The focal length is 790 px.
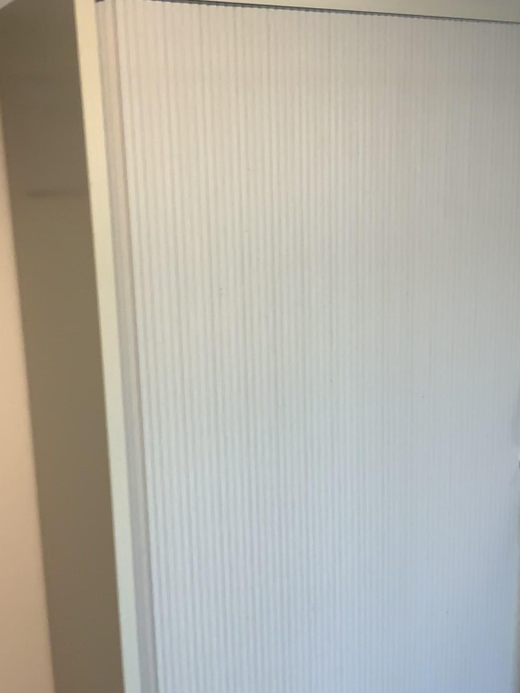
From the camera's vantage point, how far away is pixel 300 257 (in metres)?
1.34

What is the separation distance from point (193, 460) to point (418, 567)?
24.3 inches

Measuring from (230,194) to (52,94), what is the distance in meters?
0.31

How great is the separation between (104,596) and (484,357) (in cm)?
88

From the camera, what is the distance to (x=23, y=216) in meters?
1.42

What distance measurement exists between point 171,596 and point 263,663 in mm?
264

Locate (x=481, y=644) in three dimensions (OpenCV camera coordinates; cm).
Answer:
(49, 67, 181)

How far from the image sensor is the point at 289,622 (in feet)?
4.89

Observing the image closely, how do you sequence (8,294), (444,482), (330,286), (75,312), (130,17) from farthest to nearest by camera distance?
(444,482), (8,294), (330,286), (75,312), (130,17)

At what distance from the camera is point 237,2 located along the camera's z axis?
1.18 meters

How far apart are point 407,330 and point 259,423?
353 millimetres

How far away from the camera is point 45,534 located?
1.57 meters

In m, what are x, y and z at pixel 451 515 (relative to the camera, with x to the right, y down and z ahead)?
(0.40, 0.35, 1.68)

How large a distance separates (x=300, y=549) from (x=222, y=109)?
79 cm

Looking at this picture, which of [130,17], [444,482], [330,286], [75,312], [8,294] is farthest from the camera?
[444,482]

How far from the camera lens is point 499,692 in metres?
1.89

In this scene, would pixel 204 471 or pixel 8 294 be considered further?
pixel 8 294

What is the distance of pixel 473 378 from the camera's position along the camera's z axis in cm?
163

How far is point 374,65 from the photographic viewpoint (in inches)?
52.7

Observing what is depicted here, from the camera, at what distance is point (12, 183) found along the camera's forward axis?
4.73 feet

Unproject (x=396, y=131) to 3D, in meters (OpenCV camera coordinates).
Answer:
(0.24, -0.38, 1.39)

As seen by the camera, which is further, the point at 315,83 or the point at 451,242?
the point at 451,242
